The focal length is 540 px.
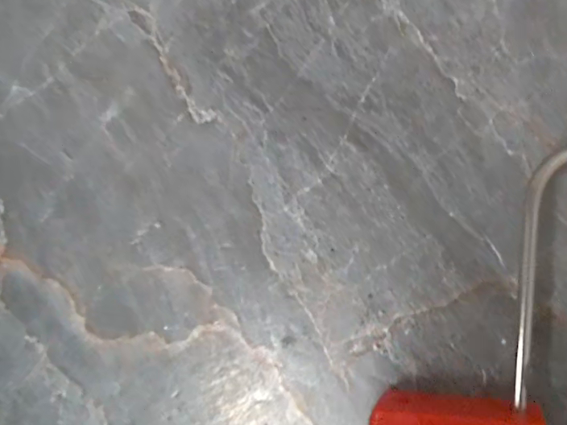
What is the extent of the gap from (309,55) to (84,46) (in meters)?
0.061

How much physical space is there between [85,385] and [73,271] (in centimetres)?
2.8

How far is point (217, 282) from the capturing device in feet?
0.490

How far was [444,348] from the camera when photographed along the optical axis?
12.9cm

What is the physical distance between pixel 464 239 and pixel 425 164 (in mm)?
20

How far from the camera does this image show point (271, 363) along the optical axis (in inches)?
5.65

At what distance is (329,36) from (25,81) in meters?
0.083

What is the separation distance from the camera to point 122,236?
15.9 cm

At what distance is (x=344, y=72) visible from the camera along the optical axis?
0.463 feet

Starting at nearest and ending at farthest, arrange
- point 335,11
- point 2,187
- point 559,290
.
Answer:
point 559,290
point 335,11
point 2,187

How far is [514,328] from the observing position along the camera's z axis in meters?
0.123

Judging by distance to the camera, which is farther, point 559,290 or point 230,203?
point 230,203

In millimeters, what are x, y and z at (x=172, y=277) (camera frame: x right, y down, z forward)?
(-27, 16, 154)

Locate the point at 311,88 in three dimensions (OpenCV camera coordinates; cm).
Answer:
(0.8, -2.9, 14.4)

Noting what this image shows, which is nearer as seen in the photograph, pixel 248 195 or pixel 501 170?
pixel 501 170

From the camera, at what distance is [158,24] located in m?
0.159

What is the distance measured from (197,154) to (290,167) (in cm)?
2.5

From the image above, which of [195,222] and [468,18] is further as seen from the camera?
[195,222]

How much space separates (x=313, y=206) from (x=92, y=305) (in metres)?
0.064

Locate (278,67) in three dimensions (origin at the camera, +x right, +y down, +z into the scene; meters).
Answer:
(0.000, -0.034, 0.147)

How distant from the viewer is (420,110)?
13.4 cm

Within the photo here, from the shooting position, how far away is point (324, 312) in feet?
0.458

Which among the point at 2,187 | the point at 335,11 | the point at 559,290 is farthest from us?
the point at 2,187
